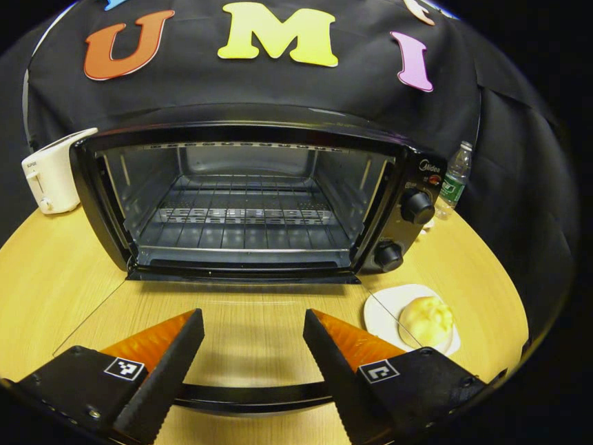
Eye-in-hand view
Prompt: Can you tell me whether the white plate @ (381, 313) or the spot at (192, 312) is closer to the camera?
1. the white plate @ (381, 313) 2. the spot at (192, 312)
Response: 2.

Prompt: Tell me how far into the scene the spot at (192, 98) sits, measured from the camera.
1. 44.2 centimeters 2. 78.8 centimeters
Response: 1.

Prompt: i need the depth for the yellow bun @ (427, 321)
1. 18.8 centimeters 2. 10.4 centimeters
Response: 1.

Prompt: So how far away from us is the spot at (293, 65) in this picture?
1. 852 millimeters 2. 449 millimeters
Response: 2.

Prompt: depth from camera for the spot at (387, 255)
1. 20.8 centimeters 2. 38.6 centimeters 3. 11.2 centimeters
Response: 1.

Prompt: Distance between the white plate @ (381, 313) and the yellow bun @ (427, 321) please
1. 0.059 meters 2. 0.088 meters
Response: 1.

